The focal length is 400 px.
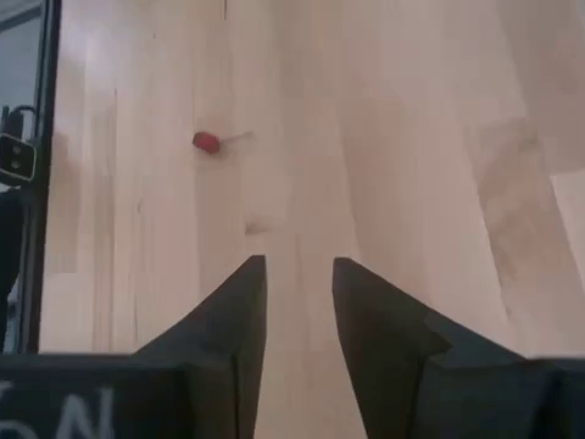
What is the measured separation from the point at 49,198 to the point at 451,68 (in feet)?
1.38

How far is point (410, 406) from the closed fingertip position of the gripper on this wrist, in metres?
0.05

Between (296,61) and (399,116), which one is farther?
(296,61)

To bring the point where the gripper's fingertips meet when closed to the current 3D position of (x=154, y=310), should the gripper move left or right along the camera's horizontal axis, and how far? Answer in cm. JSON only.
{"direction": "left", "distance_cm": 12.8}

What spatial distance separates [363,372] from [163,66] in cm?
41.2

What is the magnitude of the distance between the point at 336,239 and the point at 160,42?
0.971 ft

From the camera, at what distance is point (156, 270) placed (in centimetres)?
36.0

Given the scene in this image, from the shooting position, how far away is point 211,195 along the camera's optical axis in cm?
36.3

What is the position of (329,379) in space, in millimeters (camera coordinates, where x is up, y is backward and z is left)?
(-121, -301, -27)

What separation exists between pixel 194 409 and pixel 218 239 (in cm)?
31.8

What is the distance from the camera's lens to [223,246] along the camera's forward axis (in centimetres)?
34.8

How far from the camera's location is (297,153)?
35.0 centimetres

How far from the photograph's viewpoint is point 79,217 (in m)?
0.40

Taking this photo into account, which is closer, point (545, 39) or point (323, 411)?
point (323, 411)

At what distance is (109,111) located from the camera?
42.1 centimetres

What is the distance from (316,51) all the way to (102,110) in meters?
0.24

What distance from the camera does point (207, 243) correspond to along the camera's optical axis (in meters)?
0.35

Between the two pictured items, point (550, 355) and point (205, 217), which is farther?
point (205, 217)

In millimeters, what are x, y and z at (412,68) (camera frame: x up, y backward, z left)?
(127, -341, -100)

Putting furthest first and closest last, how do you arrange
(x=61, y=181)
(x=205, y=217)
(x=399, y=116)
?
1. (x=61, y=181)
2. (x=205, y=217)
3. (x=399, y=116)

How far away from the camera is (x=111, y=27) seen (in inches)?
17.70

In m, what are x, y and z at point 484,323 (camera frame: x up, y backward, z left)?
(-0.072, -0.284, -0.132)

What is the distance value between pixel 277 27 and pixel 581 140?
0.27 metres

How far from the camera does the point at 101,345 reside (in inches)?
14.04

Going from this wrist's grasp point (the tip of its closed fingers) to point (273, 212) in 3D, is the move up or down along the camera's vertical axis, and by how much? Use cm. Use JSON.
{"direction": "up", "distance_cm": 2.4}

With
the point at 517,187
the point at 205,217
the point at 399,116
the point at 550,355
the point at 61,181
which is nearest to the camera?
the point at 550,355

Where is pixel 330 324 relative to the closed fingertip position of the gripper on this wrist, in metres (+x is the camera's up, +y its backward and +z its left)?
(-0.063, -0.200, -0.027)
